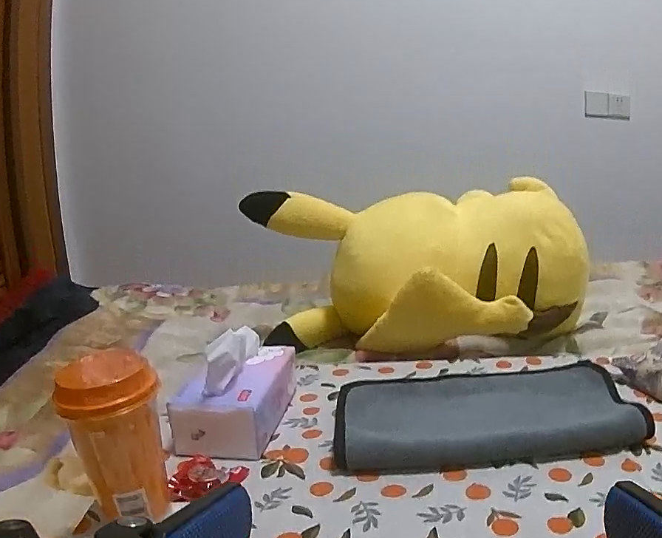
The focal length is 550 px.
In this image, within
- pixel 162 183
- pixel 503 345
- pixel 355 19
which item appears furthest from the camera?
pixel 162 183

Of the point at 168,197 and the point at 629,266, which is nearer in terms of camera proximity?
the point at 629,266

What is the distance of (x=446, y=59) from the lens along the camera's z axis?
1.724m

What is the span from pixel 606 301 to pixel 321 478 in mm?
712

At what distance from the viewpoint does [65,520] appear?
0.418m

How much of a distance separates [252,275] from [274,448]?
146.5cm

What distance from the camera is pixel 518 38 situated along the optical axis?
1.681m

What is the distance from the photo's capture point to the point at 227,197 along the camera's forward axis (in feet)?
6.224

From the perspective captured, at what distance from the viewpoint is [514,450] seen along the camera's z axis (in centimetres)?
44.6

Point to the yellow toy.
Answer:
[456, 266]

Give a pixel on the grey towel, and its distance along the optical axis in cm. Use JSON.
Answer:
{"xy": [490, 421], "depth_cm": 49.2}

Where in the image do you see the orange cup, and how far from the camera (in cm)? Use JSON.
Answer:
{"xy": [111, 432], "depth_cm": 35.0}

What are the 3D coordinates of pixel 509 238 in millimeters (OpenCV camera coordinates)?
(253, -48, 760)

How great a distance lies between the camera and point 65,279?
3.264 ft

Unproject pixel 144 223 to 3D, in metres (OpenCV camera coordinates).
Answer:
(-0.689, -0.183, 1.947)

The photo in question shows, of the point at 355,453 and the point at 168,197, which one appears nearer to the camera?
the point at 355,453

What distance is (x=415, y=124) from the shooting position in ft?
5.846

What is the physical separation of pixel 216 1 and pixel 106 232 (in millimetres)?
918

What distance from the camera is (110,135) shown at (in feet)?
6.192

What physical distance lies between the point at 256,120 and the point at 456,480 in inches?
63.11
